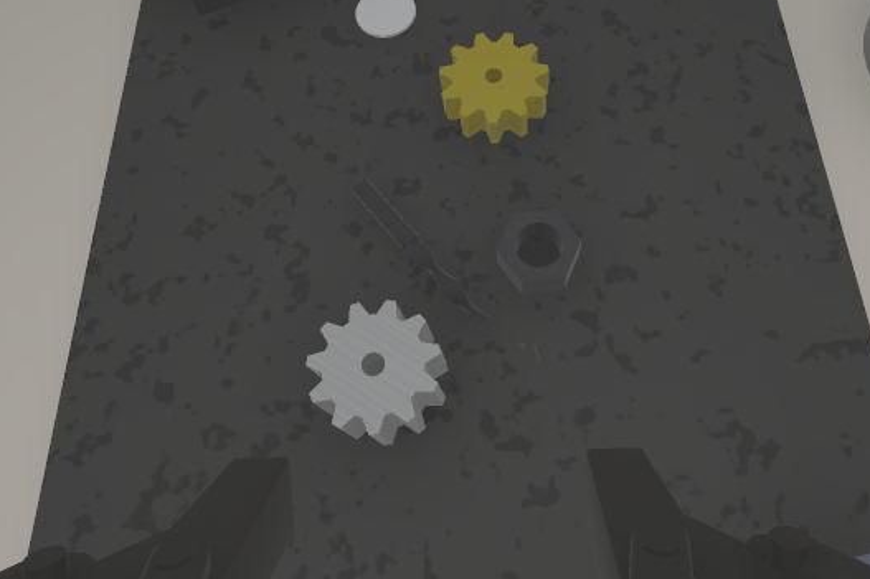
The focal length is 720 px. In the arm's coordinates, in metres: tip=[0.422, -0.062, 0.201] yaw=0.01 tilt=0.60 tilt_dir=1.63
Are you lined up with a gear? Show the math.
Gear: at (382, 391)
Going straight down, the gripper lands at: (482, 519)
Error right in the image ≈ -0.029 m
Error up in the image ≈ 0.035 m
Image right, in the arm's axes = (cos(yaw), sin(yaw)) = (cos(0.01), sin(0.01)) = (1.000, 0.010)
Image up, in the arm's axes = (-sin(yaw), cos(yaw)) = (-0.010, 1.000)
Move = error right * image right + error up * image up = -0.029 * (1.000, 0.010) + 0.035 * (-0.010, 1.000) = (-0.029, 0.035) m
Goal = tip + move = (0.422, -0.062) + (-0.029, 0.035) = (0.393, -0.027) m
Distance to move = sqrt((-0.029)^2 + 0.035^2) = 0.045 m
Lined up (within 0.02 m)? 0.045 >= 0.02, so no
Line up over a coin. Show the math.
Coin: at (385, 12)
Going straight down, the gripper lands at: (482, 519)
Error right in the image ≈ -0.040 m
Error up in the image ≈ 0.200 m
Image right, in the arm's axes = (cos(yaw), sin(yaw)) = (cos(0.01), sin(0.01)) = (1.000, 0.010)
Image up, in the arm's axes = (-sin(yaw), cos(yaw)) = (-0.010, 1.000)
Move = error right * image right + error up * image up = -0.040 * (1.000, 0.010) + 0.200 * (-0.010, 1.000) = (-0.042, 0.200) m
Goal = tip + move = (0.422, -0.062) + (-0.042, 0.200) = (0.380, 0.138) m
Distance to move = sqrt((-0.042)^2 + 0.200^2) = 0.204 m
Lined up before moving (within 0.02 m)? 0.204 >= 0.02, so no
